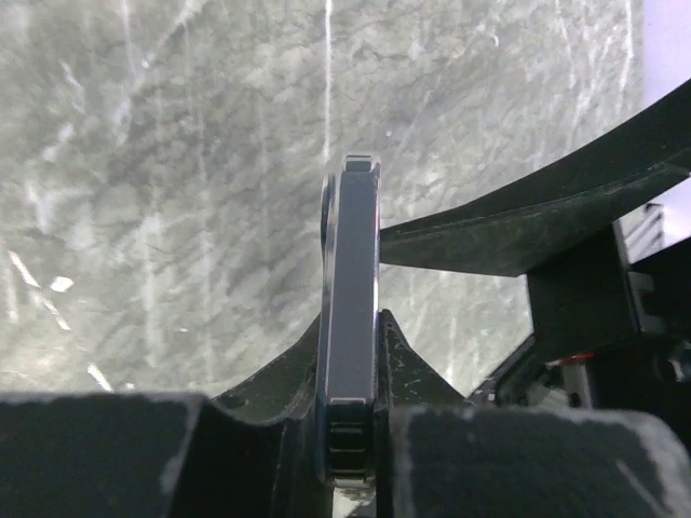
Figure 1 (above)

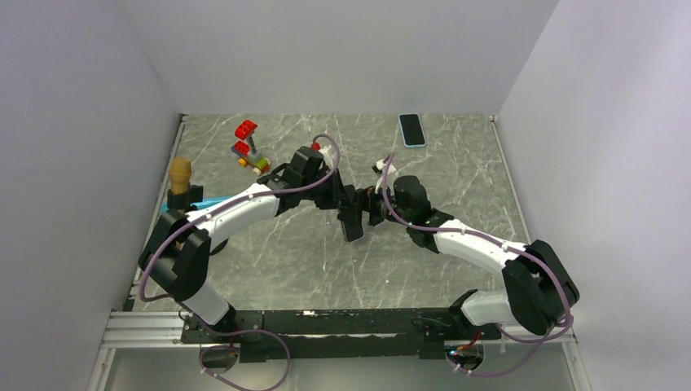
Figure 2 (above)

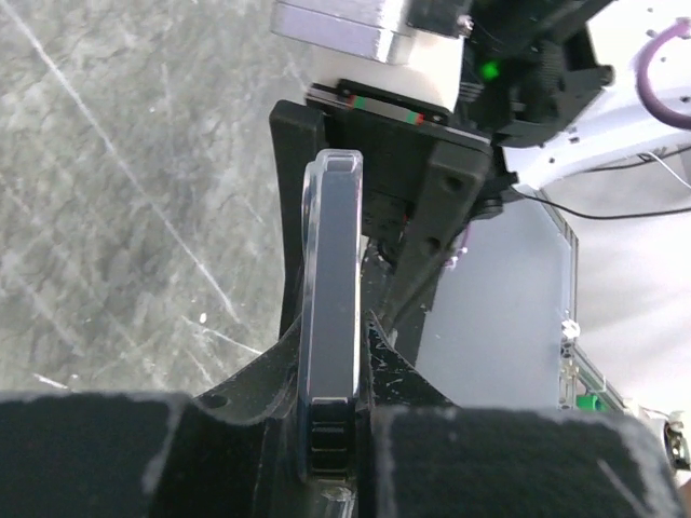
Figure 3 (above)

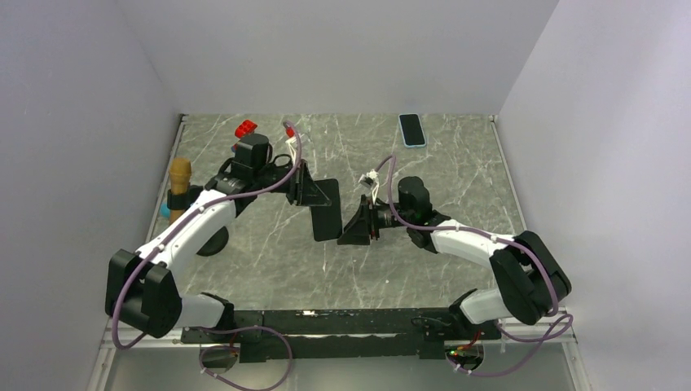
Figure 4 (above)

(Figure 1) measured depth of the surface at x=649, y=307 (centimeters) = 14.7
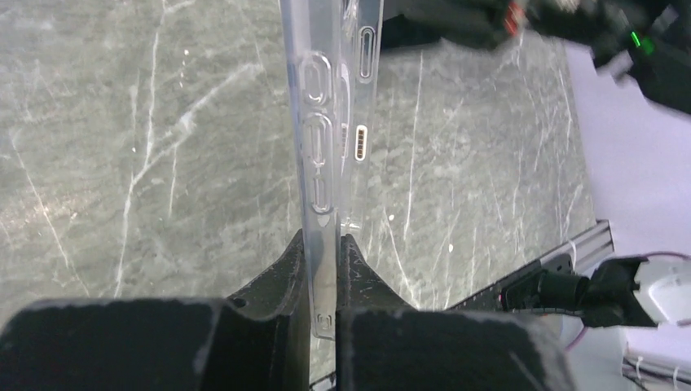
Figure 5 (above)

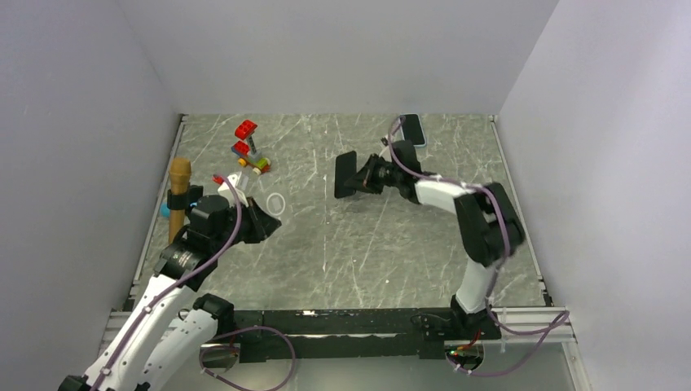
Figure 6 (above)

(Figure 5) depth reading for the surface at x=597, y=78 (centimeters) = 66.6
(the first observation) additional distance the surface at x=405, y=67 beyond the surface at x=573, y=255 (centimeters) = 13.3
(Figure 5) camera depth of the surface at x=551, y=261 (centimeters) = 58.1
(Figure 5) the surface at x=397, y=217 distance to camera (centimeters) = 41.3
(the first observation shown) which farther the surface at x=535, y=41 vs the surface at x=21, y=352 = surface at x=535, y=41
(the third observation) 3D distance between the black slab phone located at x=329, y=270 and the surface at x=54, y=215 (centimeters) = 29.2
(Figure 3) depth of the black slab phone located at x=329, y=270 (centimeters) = 9.2
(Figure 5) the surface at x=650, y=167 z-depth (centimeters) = 63.5
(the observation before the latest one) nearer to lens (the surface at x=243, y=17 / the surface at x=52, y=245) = surface at x=52, y=245
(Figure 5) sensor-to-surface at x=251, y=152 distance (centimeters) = 32.4
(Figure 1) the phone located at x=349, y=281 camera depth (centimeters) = 9.3
